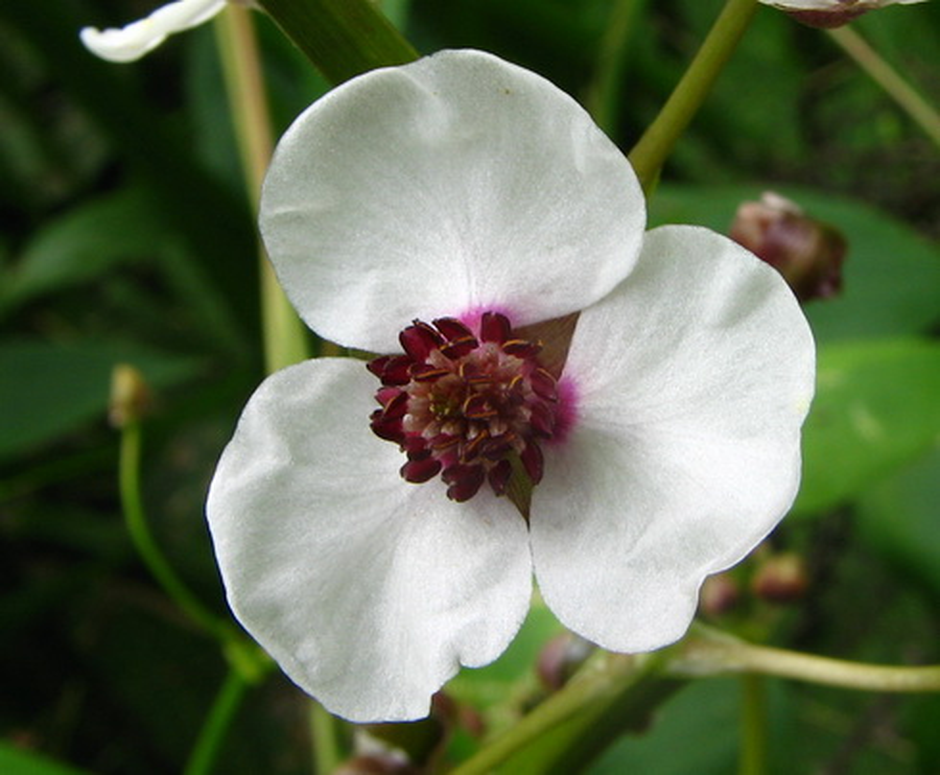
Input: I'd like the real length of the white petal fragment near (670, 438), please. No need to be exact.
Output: 14 mm
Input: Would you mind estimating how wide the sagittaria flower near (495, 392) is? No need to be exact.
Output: 21 mm
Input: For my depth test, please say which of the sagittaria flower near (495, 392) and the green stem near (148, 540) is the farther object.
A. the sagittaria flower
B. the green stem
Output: B
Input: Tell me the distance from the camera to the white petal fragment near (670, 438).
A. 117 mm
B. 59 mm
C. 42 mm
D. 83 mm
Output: B
